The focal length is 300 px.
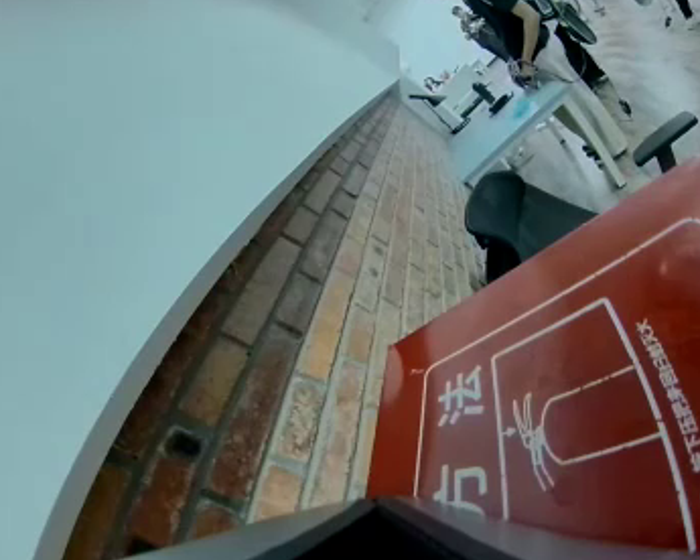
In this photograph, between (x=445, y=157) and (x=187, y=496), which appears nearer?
(x=187, y=496)

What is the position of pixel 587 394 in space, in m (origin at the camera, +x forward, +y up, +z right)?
(0.089, -0.039, 0.089)

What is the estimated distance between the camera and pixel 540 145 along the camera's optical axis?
230.2cm

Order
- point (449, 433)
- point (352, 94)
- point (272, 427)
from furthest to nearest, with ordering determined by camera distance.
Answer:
point (352, 94)
point (272, 427)
point (449, 433)

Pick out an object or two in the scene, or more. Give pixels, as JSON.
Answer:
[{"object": "box", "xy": [680, 372]}]

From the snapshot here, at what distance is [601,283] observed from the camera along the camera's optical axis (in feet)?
0.352

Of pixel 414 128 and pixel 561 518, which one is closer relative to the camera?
pixel 561 518

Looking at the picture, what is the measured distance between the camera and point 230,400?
327 millimetres

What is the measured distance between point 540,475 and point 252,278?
0.446 m

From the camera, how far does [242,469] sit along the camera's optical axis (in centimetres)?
28.1

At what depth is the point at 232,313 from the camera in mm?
406

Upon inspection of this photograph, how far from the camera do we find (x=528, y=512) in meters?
0.078

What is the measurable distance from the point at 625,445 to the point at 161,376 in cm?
38.9

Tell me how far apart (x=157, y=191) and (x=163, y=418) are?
0.764ft

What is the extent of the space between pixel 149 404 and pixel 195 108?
0.418 metres

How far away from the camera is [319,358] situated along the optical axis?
438 millimetres

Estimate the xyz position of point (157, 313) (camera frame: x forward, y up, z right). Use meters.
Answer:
(0.208, -0.020, -0.143)

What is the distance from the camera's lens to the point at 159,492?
8.82 inches
